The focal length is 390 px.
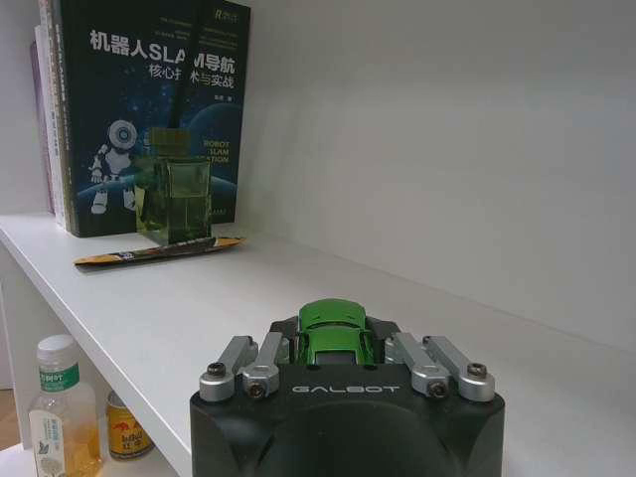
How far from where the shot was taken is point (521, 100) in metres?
0.26

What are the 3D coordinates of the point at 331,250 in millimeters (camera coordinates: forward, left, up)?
(406, -19, -10)

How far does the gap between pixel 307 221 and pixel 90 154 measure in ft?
0.76

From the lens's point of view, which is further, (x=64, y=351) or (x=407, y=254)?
(x=64, y=351)

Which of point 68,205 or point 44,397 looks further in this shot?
point 44,397

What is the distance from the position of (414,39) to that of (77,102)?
31.7cm

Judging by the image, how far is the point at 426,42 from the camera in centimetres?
30.2

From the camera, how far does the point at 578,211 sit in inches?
9.70

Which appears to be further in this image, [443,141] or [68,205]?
[68,205]

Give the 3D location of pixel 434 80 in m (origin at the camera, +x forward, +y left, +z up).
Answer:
(0.302, -0.095, 0.125)

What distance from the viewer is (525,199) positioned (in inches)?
10.54

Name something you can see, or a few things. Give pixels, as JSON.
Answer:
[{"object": "tiny green toy car", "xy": [337, 331]}]

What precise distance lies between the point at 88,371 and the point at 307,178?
0.43 m

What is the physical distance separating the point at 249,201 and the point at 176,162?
14.1 centimetres

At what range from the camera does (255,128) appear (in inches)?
18.43

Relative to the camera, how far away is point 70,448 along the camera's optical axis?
477mm

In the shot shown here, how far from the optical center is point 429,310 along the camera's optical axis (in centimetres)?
28.2

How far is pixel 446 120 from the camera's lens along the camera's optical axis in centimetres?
30.0
